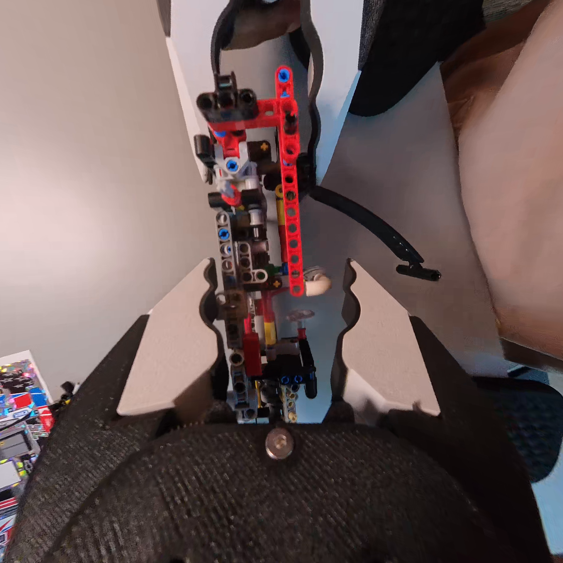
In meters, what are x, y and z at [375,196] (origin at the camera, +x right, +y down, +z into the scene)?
(0.093, -0.085, 0.234)

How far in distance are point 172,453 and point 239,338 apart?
0.07 metres

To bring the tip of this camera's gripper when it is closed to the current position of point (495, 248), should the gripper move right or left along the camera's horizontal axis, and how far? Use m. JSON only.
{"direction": "right", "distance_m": 0.215}

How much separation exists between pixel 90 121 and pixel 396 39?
10.29 inches

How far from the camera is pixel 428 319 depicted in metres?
0.26

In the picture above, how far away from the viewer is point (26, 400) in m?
0.21

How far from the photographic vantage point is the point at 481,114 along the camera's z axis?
213mm

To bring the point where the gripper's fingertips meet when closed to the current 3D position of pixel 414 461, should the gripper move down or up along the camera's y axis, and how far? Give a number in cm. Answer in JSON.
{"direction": "down", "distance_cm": 5.1}

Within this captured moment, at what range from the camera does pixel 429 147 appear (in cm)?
23.6

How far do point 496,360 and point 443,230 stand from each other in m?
0.17

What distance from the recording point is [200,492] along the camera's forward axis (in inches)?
1.70

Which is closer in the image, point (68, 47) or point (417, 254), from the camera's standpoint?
point (417, 254)

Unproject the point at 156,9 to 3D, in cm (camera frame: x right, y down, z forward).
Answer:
(-9.9, -21.6, 18.8)

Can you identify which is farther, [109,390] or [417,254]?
[417,254]

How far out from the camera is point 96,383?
2.57 inches

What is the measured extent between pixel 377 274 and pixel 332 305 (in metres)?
0.06

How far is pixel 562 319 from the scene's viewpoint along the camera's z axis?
221mm

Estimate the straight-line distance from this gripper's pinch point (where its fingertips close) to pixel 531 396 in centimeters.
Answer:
33.9

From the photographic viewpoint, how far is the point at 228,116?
0.10 m

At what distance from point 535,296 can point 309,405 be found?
0.25m

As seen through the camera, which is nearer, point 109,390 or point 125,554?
point 125,554

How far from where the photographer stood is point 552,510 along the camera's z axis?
1.054 ft

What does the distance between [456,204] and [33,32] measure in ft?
1.29

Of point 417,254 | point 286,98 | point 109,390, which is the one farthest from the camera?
point 417,254

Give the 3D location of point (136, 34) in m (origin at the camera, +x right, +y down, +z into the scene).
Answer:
(-0.115, -0.196, 0.188)

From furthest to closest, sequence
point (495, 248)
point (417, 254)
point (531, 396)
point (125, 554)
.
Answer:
1. point (531, 396)
2. point (495, 248)
3. point (417, 254)
4. point (125, 554)

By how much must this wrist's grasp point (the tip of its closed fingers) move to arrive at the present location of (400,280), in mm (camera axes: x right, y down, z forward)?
(126, 13, 97)
